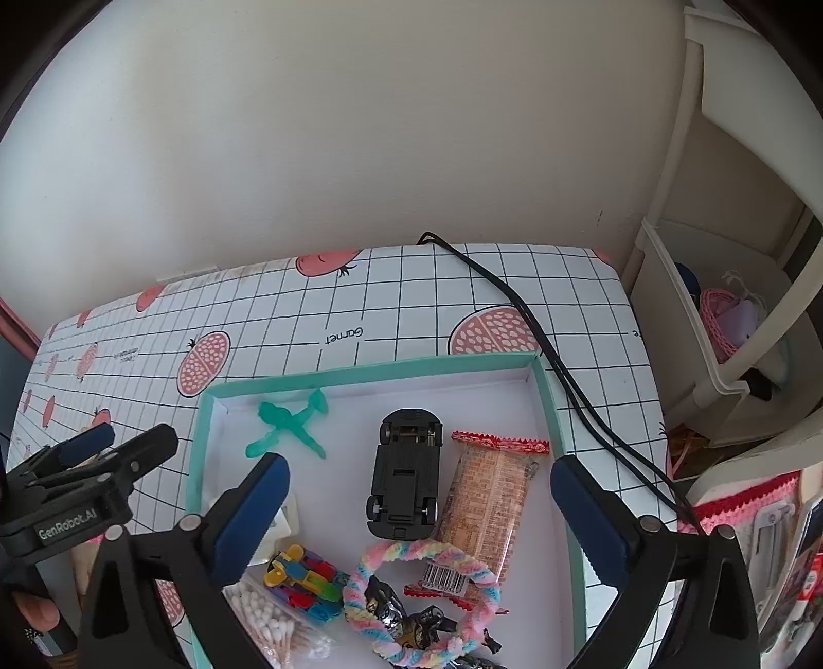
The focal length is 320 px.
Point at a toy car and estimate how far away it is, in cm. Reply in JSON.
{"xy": [406, 471], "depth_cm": 15.4}
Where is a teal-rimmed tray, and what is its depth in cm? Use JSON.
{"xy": [368, 371], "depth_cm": 18.9}
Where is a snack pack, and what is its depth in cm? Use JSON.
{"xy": [489, 506], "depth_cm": 14.2}
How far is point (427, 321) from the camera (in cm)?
23.6
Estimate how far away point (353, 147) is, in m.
0.26
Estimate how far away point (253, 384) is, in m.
0.19
